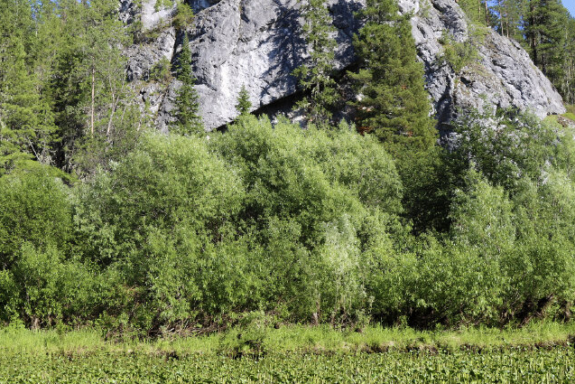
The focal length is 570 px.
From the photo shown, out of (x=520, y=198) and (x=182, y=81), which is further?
(x=182, y=81)

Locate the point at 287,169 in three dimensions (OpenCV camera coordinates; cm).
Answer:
(-1, -184, 4540)

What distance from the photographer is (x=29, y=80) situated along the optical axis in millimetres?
64760

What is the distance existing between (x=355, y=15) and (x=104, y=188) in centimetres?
4773

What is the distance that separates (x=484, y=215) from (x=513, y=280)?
5846mm

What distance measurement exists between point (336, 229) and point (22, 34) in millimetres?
57380

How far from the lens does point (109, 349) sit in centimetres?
3265

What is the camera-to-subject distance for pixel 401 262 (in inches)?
1519

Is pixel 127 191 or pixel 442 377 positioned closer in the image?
pixel 442 377

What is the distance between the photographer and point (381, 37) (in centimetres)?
6978

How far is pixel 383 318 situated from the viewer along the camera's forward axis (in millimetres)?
37864

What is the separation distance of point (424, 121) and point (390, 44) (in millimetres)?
11342

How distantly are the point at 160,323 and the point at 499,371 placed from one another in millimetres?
22407

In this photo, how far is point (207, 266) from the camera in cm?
3680

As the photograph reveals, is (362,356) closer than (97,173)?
Yes

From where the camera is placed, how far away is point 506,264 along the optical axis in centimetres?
3721

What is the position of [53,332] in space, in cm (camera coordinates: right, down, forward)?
(-1429, 851, 3490)

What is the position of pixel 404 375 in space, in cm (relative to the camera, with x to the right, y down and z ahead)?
(451, 703, 2250)

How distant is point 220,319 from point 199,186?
32.2ft

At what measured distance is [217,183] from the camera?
42.1 m

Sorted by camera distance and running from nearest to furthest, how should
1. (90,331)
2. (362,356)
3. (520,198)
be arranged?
(362,356), (90,331), (520,198)

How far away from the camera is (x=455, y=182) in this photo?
52356 millimetres

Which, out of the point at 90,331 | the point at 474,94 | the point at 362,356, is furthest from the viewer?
the point at 474,94
